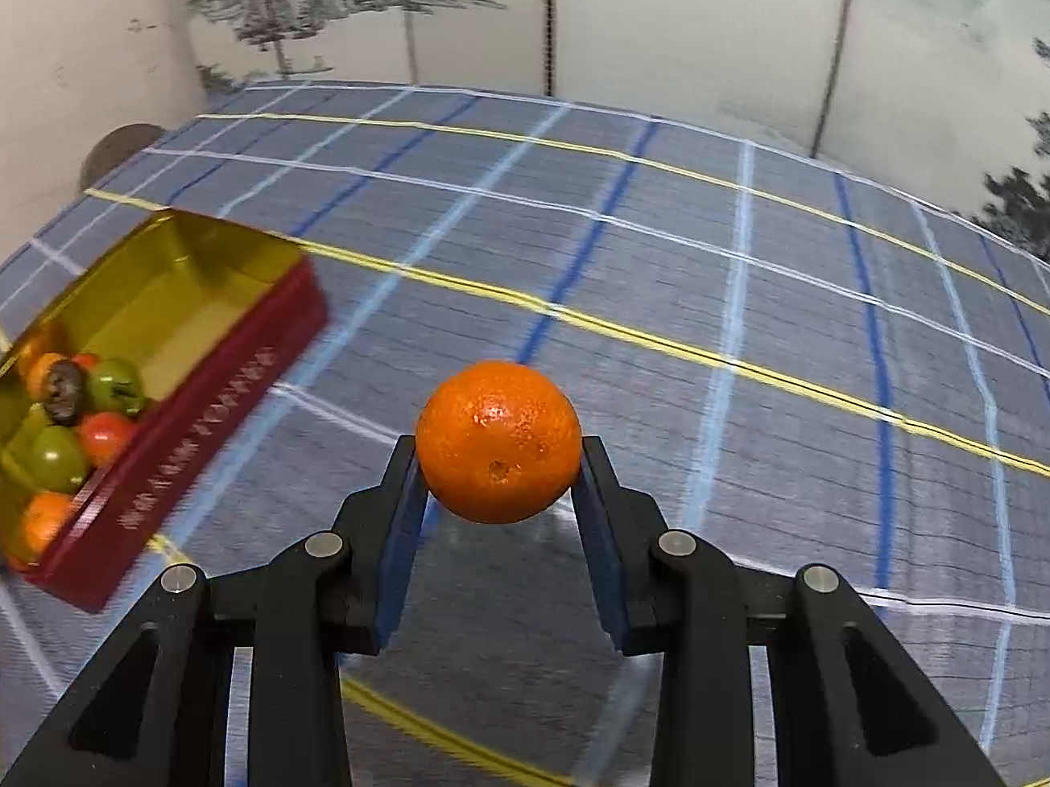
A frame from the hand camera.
Q1. If this were one lens of a stereo pair, which would show the larger disparity between left and right images: the red tomato at [105, 432] or the orange at [499, 436]?
[A] the red tomato
[B] the orange
A1. [B]

Q2. Suppose the image is cut down the middle and the two halves trade places. Would the red tomato at [105, 432] then sit in the left-hand half?
[A] no
[B] yes
A2. [A]

Q3. If you average the pixel positions of the orange at [499, 436] and the red tomato at [105, 432], is the result to the left or right of the orange at [499, 436]?
[A] right
[B] left
A3. [B]

Q4. Is it false that the red tomato at [105, 432] is closer to the camera than the orange at [499, 436]?
[A] yes
[B] no
A4. [A]

